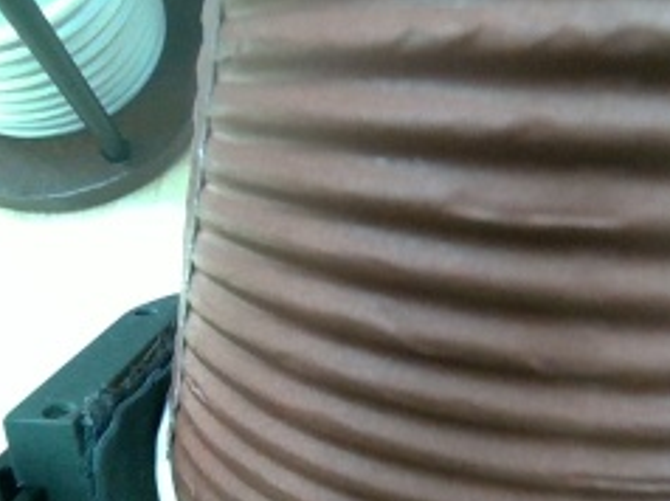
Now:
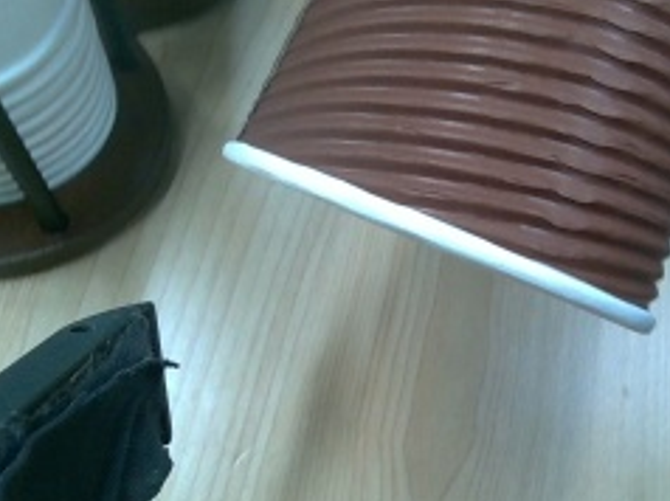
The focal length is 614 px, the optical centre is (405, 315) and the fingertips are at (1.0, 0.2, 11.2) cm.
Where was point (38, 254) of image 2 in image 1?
[104, 184]
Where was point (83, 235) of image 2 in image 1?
[145, 163]
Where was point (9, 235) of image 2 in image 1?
[75, 165]
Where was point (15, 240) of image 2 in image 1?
[81, 171]
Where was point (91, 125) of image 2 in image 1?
[143, 48]
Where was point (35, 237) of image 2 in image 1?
[99, 167]
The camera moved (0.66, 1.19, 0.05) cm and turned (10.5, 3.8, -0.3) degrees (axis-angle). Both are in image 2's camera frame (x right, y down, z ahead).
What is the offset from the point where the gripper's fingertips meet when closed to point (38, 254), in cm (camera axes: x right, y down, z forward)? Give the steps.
Match in image 1: (104, 184)
Lens distortion: small
With the camera's turn undone = (104, 184) rotated by (-10.5, -3.8, 0.3) degrees = (60, 294)
Disparity in y = 294 - 254 = 40 px
Pixels from centre = 294 - 315 = -21 px
Depth = (focal length * move down - pixels from centre * move ahead) / disparity = (614 * 1.19 - (-21) * 0.05) / 40 = (730.66 - (-1.05)) / 40 = 731.71 / 40 = 18.3 cm
Right of the camera ~ -11.1 cm
Down from the camera ~ -1.8 cm
Offset = (right, down, depth) - fingertips = (-11.1, -1.8, 18.3) - (1.0, 0.2, 11.2) = (-12.1, -2.0, 7.1) cm
Between the fingers? no
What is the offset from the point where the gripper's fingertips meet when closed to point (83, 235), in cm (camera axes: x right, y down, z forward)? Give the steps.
Match in image 1: (145, 163)
Lens distortion: small
With the camera's turn undone = (145, 163) rotated by (-10.5, -3.8, 0.3) degrees = (104, 274)
Disparity in y = 274 - 235 = 39 px
Pixels from centre = 274 - 315 = -41 px
Depth = (focal length * move down - pixels from centre * move ahead) / disparity = (614 * 1.19 - (-41) * 0.05) / 39 = (730.66 - (-2.05)) / 39 = 732.71 / 39 = 18.8 cm
Right of the camera = (x - centre x) * depth / focal length = (83 - 405) * 18.8 / 614 = -9.9 cm
Down from the camera = (y - centre y) * depth / focal length = (235 - 315) * 18.8 / 614 = -2.4 cm
Offset = (right, down, depth) - fingertips = (-9.9, -2.4, 18.8) - (1.0, 0.2, 11.2) = (-10.9, -2.6, 7.6) cm
Between the fingers? no
